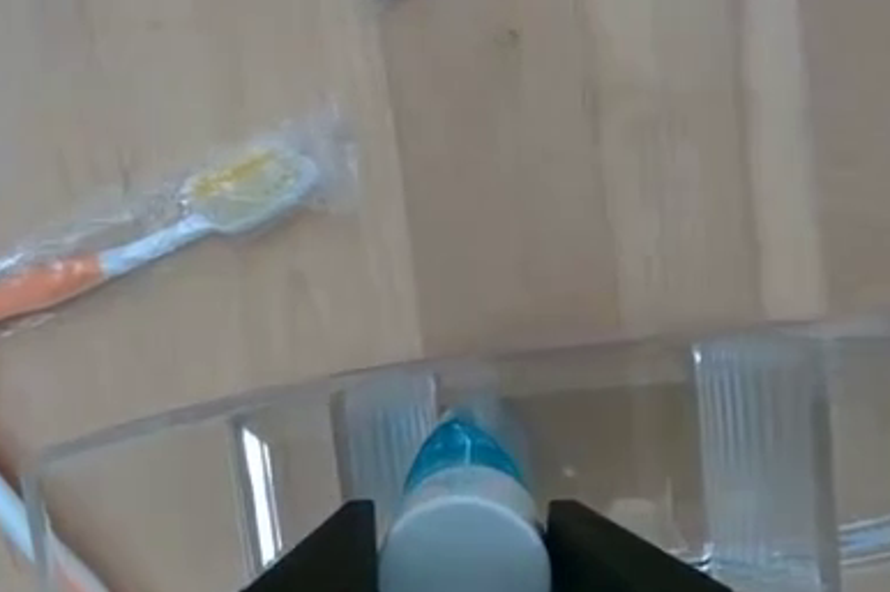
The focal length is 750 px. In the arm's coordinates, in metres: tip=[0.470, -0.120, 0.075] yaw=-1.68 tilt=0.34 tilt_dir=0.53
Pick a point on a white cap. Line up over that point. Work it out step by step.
White cap: pixel (464, 572)
Where the gripper would land: (472, 533)
Offset right in the picture ≈ 0.001 m
Offset up in the picture ≈ 0.000 m
Picture right, in the arm's axes = (cos(yaw), sin(yaw)) = (cos(-1.68), sin(-1.68)) = (-0.109, -0.994)
Picture up, in the arm's axes = (-sin(yaw), cos(yaw)) = (0.994, -0.109)
Move = offset right * picture right + offset up * picture up = 0.001 * (-0.109, -0.994) + 0.000 * (0.994, -0.109) = (0.000, -0.001) m
Target = tip + move = (0.470, -0.120) + (0.000, -0.001) = (0.470, -0.121) m
Length of the move = sqrt(0.000^2 + (-0.001)^2) = 0.001 m
Lined up before moving (within 0.02 m)? 0.001 < 0.02, so yes
